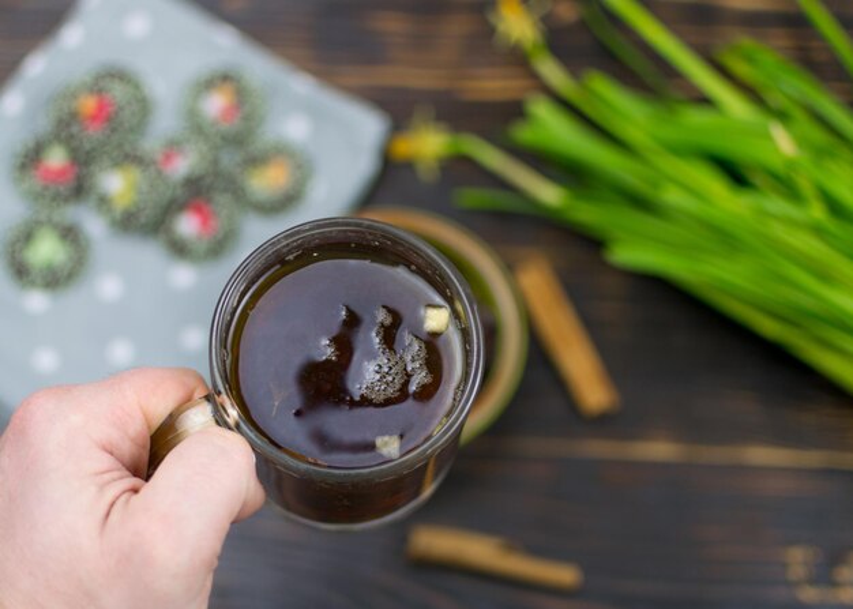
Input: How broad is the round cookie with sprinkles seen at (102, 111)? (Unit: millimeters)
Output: 43 millimeters
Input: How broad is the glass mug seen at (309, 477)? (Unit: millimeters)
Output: 80 millimeters
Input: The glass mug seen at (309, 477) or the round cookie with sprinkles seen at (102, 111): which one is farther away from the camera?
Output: The round cookie with sprinkles
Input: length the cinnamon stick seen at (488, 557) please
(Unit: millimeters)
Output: 74 millimeters
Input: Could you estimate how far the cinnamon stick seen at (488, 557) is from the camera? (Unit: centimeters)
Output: 64.0 centimeters
